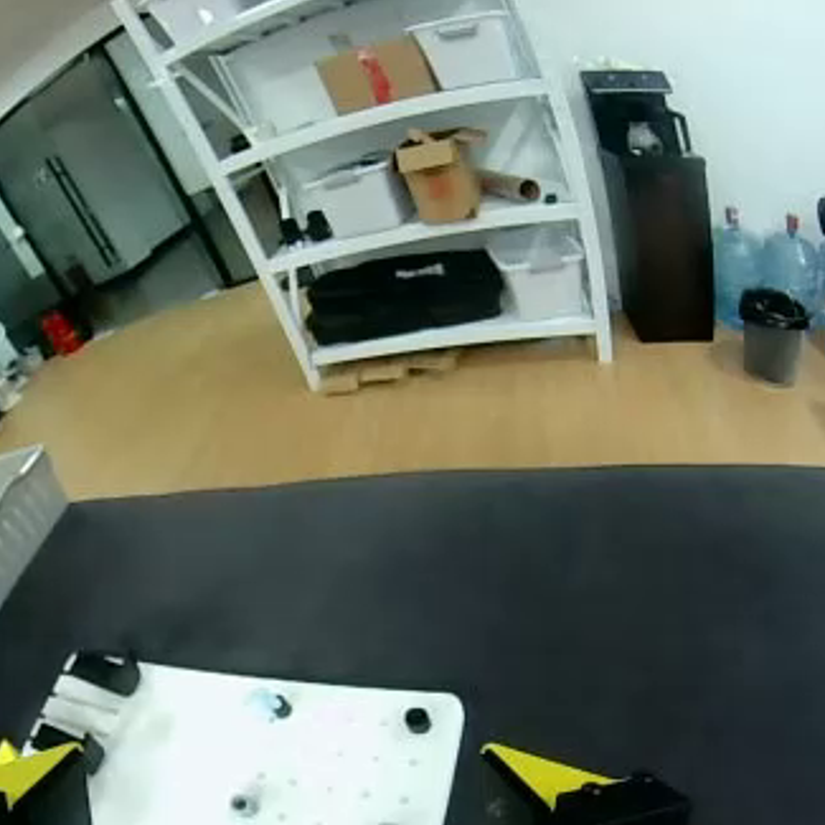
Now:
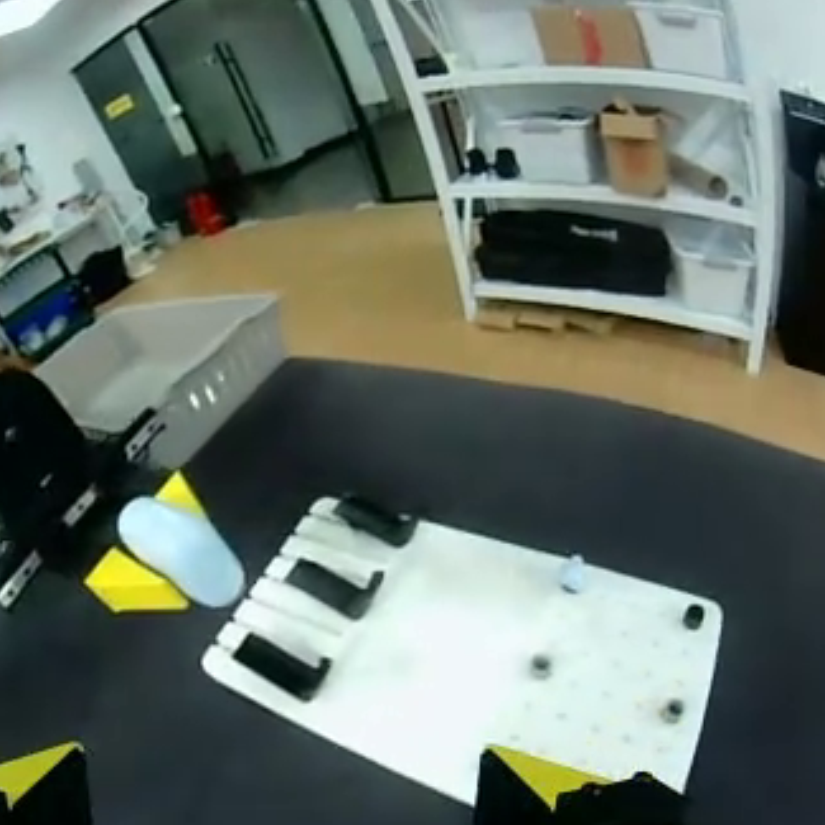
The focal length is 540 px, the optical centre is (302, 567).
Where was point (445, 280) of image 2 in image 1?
[285, 356]
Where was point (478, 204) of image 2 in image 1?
[303, 272]
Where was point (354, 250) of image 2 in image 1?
[201, 343]
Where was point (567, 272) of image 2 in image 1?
[399, 319]
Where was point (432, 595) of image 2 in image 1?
[152, 743]
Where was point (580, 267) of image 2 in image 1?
[410, 310]
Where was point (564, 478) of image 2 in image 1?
[288, 586]
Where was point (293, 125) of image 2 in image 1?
[130, 228]
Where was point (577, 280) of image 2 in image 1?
[410, 324]
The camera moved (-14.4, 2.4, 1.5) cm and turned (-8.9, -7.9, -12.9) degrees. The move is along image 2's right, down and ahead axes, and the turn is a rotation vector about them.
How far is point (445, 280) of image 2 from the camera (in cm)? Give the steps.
In image 1: (285, 356)
Lens distortion: too large to triangulate
Depth by eye ≈ 217.4 cm
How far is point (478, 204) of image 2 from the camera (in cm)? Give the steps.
In image 1: (303, 272)
Lens distortion: too large to triangulate
Depth by eye ≈ 178.9 cm
